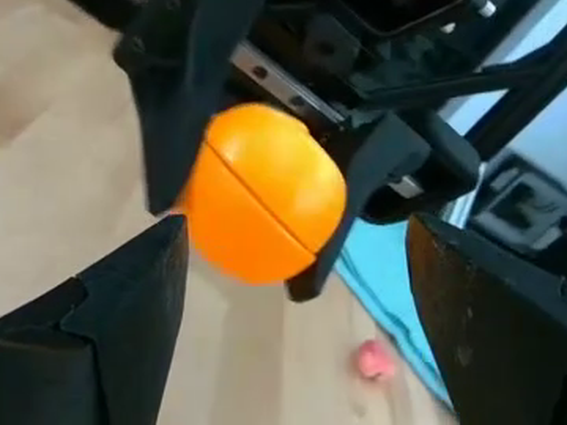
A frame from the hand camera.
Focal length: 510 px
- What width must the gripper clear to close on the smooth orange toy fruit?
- About 1.8 inches.
